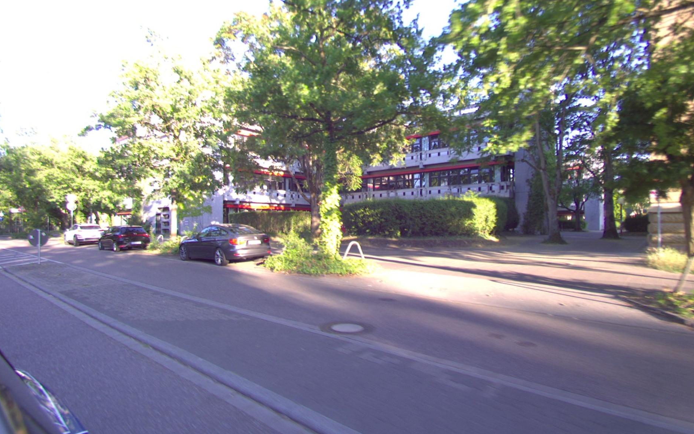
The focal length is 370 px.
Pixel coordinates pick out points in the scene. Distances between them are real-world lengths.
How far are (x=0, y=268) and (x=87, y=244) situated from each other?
1551 centimetres

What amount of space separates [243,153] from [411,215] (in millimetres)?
12493

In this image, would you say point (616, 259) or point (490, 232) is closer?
point (616, 259)

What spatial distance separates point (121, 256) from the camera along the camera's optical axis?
60.7 ft

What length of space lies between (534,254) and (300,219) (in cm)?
1778

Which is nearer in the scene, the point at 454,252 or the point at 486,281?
the point at 486,281

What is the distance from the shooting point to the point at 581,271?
35.5ft

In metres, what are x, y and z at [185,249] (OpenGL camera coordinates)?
(-6.54, -1.25, -15.00)

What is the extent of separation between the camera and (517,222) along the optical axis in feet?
106

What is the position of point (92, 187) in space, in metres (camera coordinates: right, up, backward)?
(-20.60, 2.35, -29.93)

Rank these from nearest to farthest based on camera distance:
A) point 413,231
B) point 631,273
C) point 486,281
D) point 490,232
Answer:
point 486,281 < point 631,273 < point 413,231 < point 490,232

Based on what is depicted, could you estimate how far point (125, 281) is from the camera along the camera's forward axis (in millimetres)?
9602

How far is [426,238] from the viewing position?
19.9 m

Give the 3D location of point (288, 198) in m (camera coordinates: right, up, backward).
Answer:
(-7.58, 2.31, -48.33)

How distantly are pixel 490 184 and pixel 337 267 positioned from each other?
106 feet

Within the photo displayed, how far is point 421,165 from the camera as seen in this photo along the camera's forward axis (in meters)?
43.8

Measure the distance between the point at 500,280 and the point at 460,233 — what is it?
1067 cm

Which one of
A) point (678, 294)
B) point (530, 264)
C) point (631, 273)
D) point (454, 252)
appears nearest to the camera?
point (678, 294)

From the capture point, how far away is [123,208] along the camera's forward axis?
143 feet

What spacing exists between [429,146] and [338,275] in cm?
3683

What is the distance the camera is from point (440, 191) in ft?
143

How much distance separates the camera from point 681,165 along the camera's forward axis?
1063 centimetres
